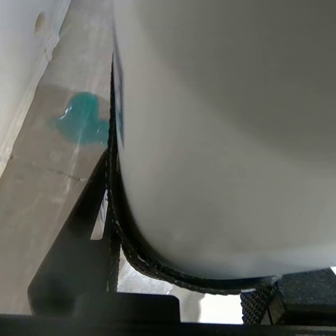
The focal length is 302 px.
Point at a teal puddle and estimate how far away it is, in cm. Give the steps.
Pixel: (82, 123)
Opposite edges: (81, 145), (82, 91)
Size in pixels = √((82 − 81)² + (145 − 91)²) = 54 px
Actual size ≈ 4.8 cm
Depth = focal length × actual size / size in pixels = 302 × 4.8 / 54 = 26.8 cm
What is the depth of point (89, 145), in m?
0.253
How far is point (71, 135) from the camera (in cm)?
25.2
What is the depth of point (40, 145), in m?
0.245
